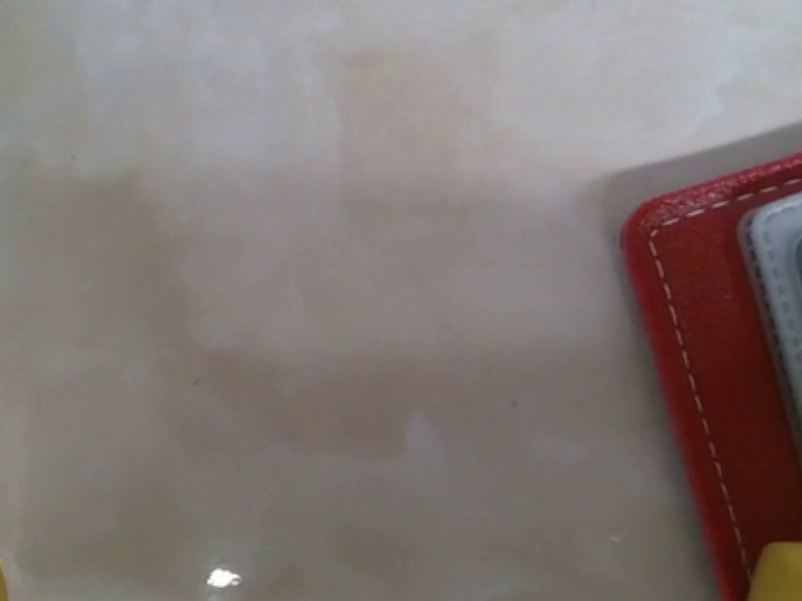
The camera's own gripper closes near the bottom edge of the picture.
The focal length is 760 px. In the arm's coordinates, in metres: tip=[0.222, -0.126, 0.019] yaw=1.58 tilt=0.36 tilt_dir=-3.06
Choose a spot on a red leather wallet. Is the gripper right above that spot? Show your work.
Red leather wallet: pixel (699, 308)
Spot straight below the gripper: (377, 542)
Error right in the image: about 0.041 m
Error up in the image: about 0.033 m
Image right, in the arm's axes = (cos(yaw), sin(yaw)) = (cos(1.58), sin(1.58)) = (-0.009, 1.000)
Image up, in the arm's axes = (-sin(yaw), cos(yaw)) = (-1.000, -0.009)
Move = error right * image right + error up * image up = 0.041 * (-0.009, 1.000) + 0.033 * (-1.000, -0.009) = (-0.033, 0.041) m
Goal = tip + move = (0.222, -0.126) + (-0.033, 0.041) = (0.189, -0.085) m
Distance to move = sqrt((-0.033)^2 + 0.041^2) = 0.053 m
Lined up (within 0.02 m)? 0.053 >= 0.02, so no
